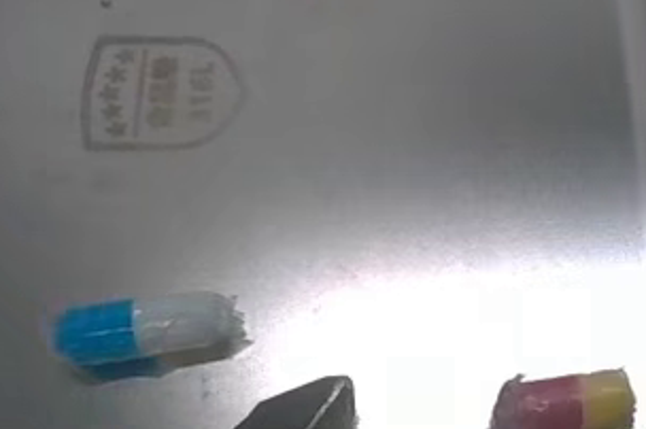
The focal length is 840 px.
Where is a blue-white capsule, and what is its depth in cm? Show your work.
Location: (137, 328)
Opposite edges: (53, 338), (241, 318)
Apparent size = sqrt((241 - 53)**2 + (338 - 318)**2) = 189 px
Actual size ~ 2.2 cm
Depth = focal length * actual size / apparent size = 840 * 2.2 / 189 = 9.8 cm
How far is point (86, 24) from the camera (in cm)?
12.4
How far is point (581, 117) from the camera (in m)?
0.121
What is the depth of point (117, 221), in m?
0.113
